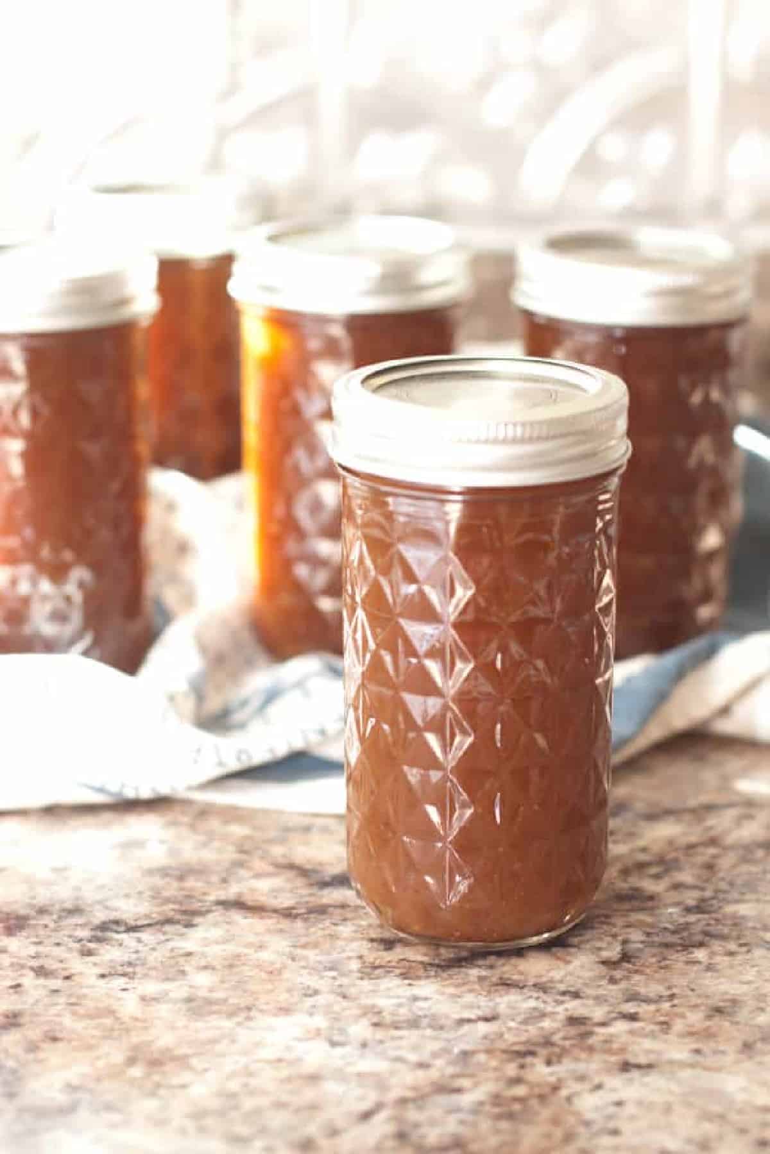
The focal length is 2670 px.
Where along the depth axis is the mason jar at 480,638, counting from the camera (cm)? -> 64.2
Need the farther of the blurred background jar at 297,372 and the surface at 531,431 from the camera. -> blurred background jar at 297,372
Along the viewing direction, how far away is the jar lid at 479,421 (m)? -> 0.620
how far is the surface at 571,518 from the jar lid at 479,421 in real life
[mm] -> 38
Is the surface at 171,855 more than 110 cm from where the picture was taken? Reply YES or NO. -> NO.
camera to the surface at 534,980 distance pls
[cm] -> 65.8
